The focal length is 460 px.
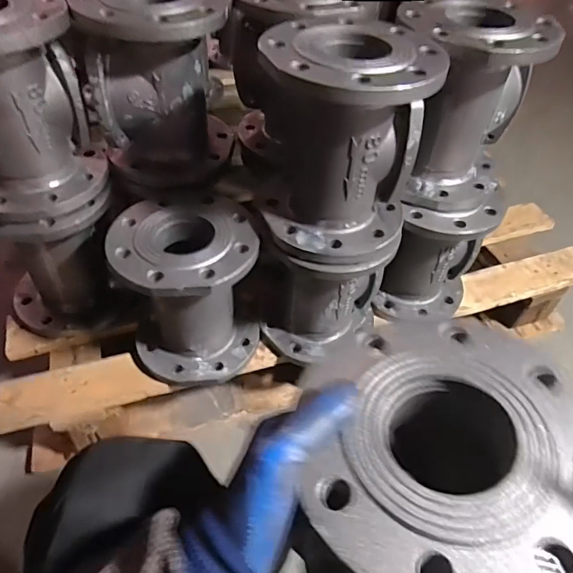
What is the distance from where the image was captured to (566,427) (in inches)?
10.97

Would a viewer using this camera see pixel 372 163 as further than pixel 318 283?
No

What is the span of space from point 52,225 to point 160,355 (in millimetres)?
246

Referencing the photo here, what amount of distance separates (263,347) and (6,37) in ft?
1.700

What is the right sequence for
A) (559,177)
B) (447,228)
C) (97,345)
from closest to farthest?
(447,228)
(97,345)
(559,177)

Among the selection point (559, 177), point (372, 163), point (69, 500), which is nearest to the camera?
point (69, 500)

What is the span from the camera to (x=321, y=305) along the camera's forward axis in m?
0.693

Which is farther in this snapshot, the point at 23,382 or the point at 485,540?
the point at 23,382

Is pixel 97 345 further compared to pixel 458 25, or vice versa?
pixel 97 345

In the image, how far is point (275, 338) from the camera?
75.1 centimetres

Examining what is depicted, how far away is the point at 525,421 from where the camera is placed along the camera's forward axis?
0.922 ft

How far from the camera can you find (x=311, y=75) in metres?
0.430

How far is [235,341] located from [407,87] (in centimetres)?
47.0

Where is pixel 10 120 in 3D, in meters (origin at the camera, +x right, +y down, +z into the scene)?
(-0.329, -0.198, 0.543)

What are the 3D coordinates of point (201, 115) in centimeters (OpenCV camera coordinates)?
(-12.3, -24.7, 65.8)

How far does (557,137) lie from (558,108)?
0.264 metres

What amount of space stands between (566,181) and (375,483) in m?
1.753

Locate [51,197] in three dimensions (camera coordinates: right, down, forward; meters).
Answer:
(-0.311, -0.118, 0.603)

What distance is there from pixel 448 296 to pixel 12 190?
716 millimetres

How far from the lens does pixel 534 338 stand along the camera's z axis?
3.281ft

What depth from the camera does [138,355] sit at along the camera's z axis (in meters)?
0.713

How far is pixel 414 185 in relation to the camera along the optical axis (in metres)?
0.662

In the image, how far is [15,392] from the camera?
66.4 centimetres
